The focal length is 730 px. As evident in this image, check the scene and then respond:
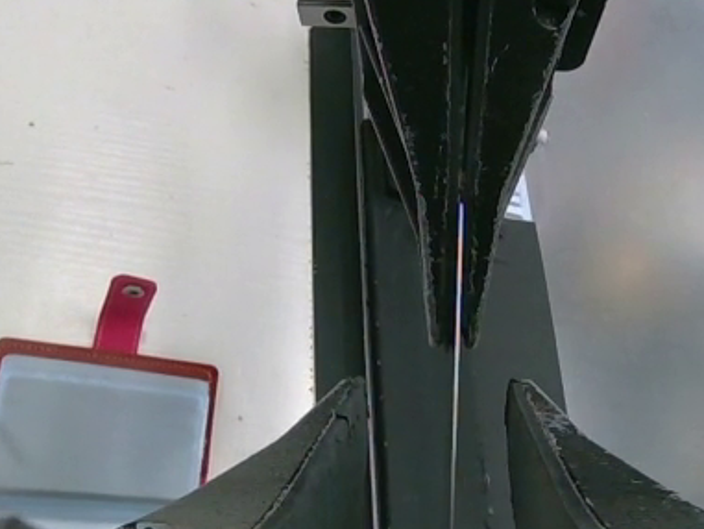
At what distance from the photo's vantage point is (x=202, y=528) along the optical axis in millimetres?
76

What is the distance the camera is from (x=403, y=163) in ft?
0.626

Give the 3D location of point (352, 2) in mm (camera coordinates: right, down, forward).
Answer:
(1, -68, 195)

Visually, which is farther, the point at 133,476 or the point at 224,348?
the point at 224,348

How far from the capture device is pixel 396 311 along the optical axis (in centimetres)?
45.1

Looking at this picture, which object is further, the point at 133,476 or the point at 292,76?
the point at 292,76

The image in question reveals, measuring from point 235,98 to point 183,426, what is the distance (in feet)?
0.734

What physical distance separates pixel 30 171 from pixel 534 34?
13.51 inches

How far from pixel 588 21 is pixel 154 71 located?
1.150 feet

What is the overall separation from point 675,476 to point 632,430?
4.3 cm

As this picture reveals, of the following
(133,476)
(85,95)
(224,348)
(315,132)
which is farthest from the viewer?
(315,132)

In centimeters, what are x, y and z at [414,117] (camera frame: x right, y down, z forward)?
(1.3, -3.0, 15.2)

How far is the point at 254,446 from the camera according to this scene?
383mm

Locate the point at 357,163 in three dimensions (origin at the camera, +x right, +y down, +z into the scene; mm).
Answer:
(5, -68, 502)

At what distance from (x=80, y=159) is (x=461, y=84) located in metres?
0.328

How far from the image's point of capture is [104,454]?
0.347 meters

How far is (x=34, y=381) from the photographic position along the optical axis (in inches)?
13.89

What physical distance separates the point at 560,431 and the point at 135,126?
1.293 feet

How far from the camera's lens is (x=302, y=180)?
477mm

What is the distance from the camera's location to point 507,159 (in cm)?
15.4

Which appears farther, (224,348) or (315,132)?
(315,132)

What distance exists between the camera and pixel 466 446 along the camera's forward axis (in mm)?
421

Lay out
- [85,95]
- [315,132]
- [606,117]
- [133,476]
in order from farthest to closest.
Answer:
[606,117]
[315,132]
[85,95]
[133,476]
